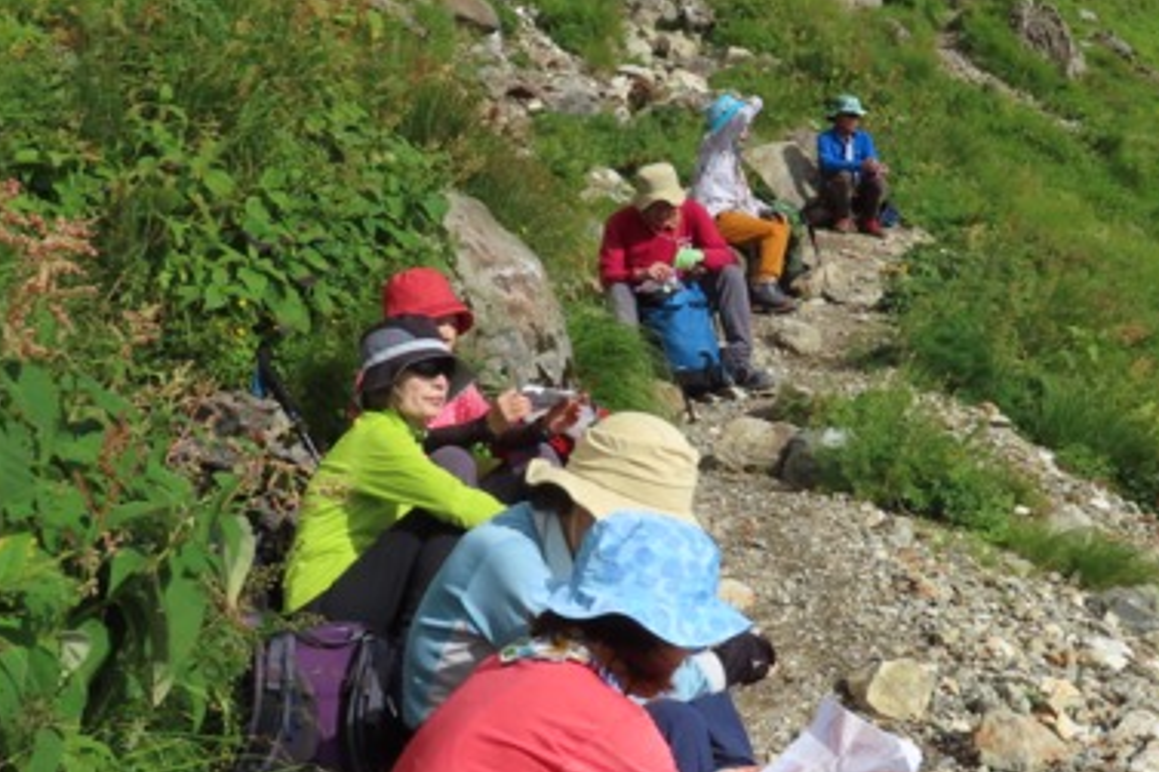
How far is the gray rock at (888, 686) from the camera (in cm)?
517.2
